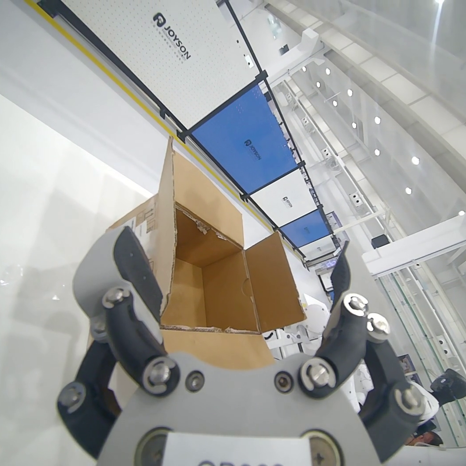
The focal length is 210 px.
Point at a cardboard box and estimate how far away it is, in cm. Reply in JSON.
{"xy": [225, 295], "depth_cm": 56.9}
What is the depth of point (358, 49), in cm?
492.0
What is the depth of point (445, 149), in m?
4.03
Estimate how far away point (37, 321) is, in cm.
27.8
